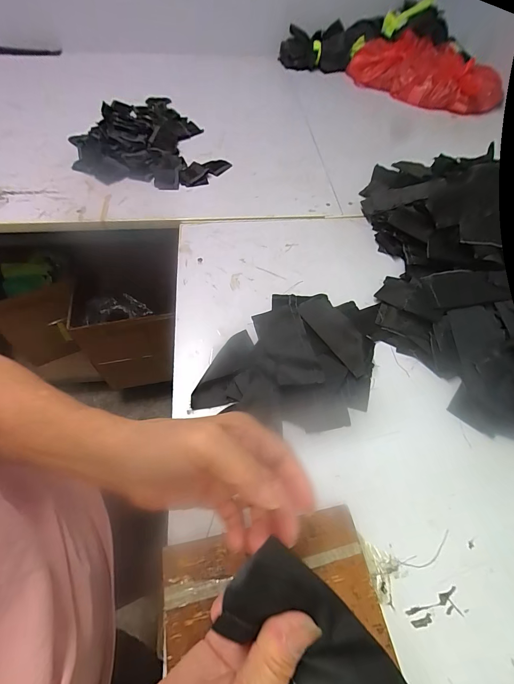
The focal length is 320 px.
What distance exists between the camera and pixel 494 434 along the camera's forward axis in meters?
0.368

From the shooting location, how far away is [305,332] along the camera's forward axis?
1.361 feet

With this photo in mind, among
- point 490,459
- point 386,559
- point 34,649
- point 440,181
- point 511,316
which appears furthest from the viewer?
point 440,181

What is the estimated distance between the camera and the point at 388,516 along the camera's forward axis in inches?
12.62

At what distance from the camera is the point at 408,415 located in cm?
38.2

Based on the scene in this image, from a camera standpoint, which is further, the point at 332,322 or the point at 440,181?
the point at 440,181

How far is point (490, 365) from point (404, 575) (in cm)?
25.9

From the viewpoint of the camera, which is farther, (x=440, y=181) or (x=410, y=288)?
(x=440, y=181)

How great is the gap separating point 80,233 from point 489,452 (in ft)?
2.381

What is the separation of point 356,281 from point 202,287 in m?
0.236

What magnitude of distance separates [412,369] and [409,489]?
0.494ft

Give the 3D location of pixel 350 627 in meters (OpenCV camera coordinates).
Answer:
(0.046, 0.143, 0.160)

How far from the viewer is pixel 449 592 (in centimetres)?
28.9

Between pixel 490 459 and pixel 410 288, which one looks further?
pixel 410 288

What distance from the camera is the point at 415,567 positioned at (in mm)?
298

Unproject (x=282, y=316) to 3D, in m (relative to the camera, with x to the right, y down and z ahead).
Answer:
(0.034, -0.033, 0.420)

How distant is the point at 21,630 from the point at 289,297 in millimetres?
418

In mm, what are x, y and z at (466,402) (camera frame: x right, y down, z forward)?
(254, 74, 388)

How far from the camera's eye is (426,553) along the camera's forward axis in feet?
0.998

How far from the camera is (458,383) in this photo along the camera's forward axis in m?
0.401

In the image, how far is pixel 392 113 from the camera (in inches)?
36.11

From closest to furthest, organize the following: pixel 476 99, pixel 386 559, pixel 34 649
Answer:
pixel 34 649
pixel 386 559
pixel 476 99

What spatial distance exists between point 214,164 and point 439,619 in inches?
31.44
